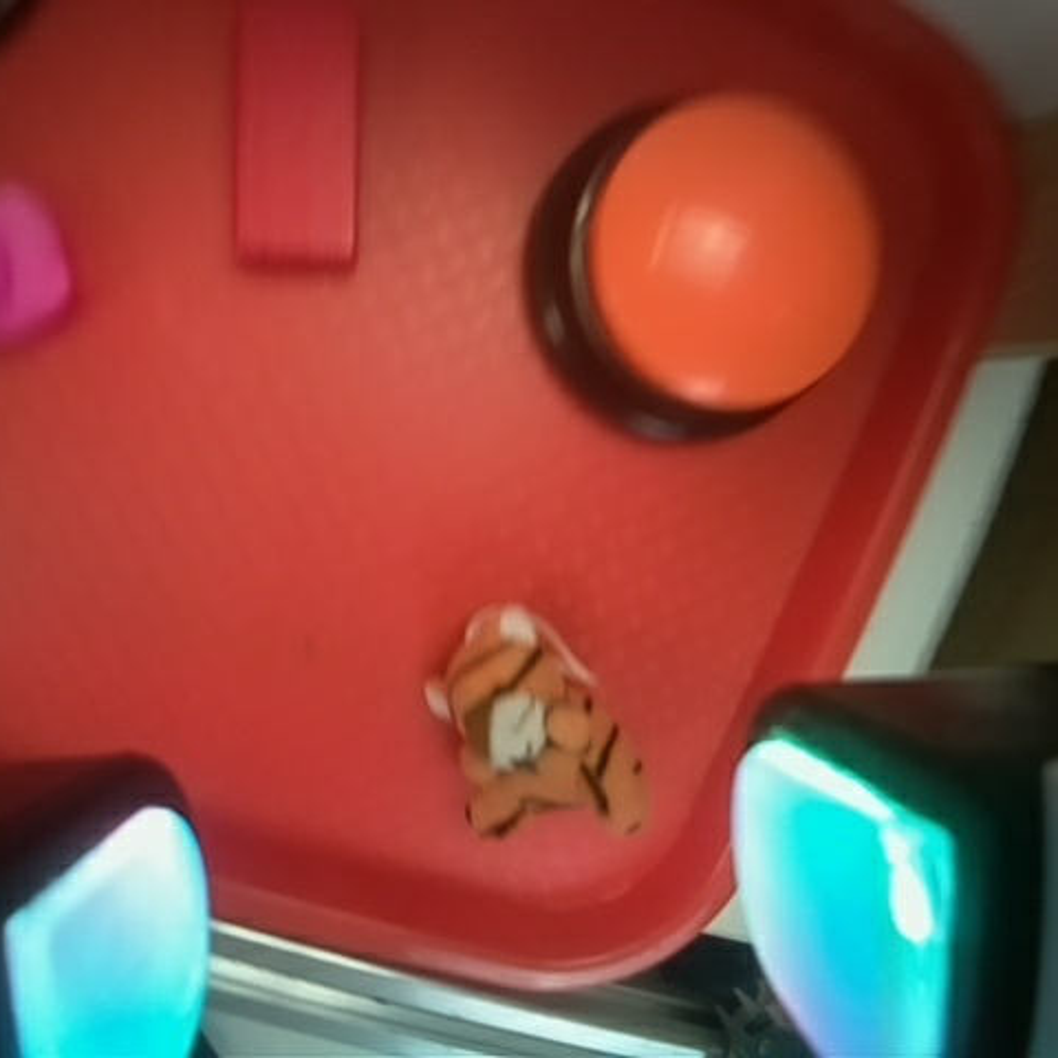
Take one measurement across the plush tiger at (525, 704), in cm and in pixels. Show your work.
Physical size ≈ 5.4 cm
Endpoints: (493, 609), (561, 808)
Size in the image = sqrt((561 - 493)^2 + (808 - 609)^2) = 210 px
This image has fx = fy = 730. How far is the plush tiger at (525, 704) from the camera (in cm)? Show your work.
Depth = focal length * physical size / size in the image = 730 * 5.4 / 210 = 18.8 cm
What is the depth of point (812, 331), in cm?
17.4
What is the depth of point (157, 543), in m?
0.19
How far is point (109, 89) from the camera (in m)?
0.17
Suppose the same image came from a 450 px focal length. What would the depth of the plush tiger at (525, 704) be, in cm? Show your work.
Depth = focal length * physical size / size in the image = 450 * 5.4 / 210 = 11.6 cm
